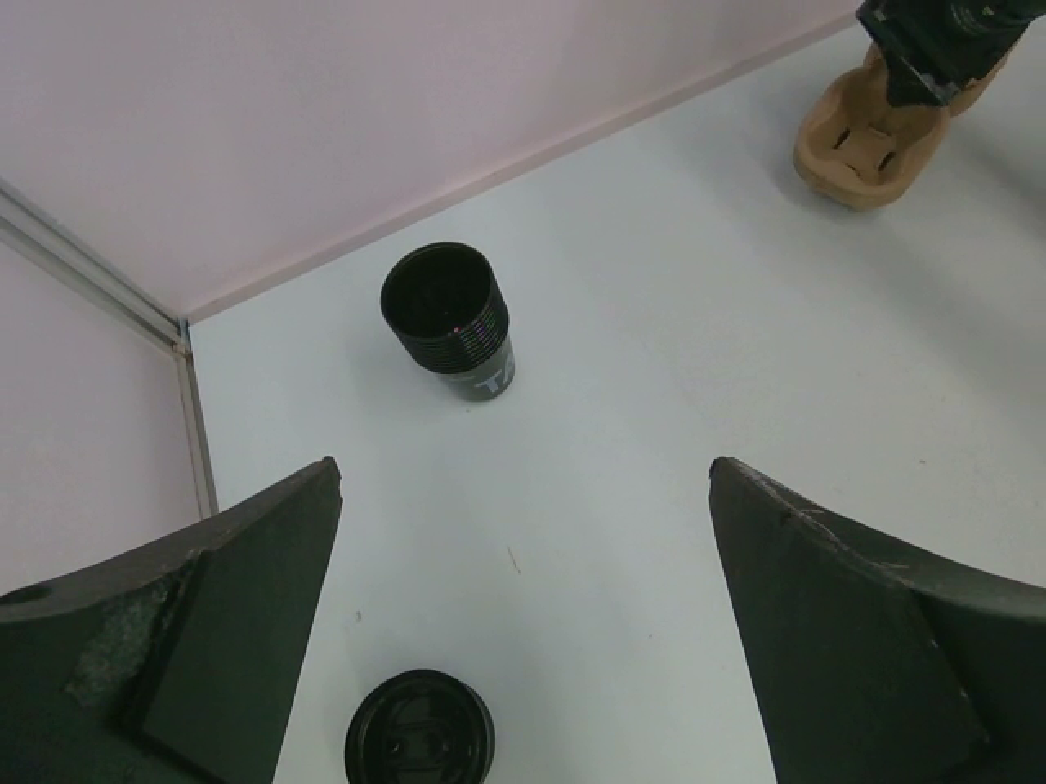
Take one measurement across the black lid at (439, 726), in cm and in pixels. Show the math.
True span ≈ 9.3 cm
Edge pixels: (350, 726), (492, 726)
Span in the image = 492 - 350 = 142 px
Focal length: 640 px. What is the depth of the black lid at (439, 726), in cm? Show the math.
Distance = focal length * true span / span in the image = 640 * 9.3 / 142 = 41.9 cm
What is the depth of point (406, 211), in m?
0.72
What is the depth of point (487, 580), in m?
0.53
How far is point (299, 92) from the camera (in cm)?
57.0
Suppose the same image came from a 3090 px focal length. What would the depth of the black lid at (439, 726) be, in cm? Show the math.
Distance = focal length * true span / span in the image = 3090 * 9.3 / 142 = 202.4 cm
